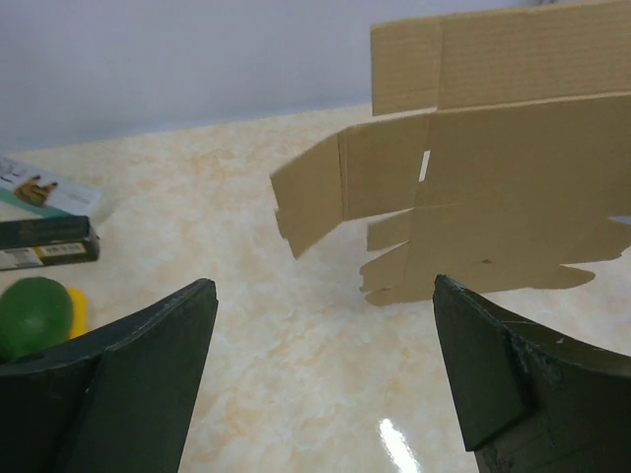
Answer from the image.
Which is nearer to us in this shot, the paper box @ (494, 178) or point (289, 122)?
paper box @ (494, 178)
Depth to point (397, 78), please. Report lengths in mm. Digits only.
201
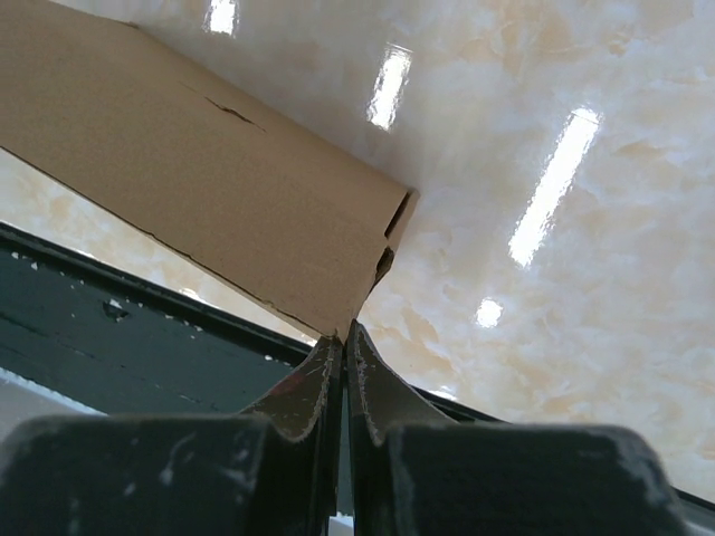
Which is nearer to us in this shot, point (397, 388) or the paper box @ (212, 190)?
point (397, 388)
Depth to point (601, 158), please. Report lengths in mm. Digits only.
212
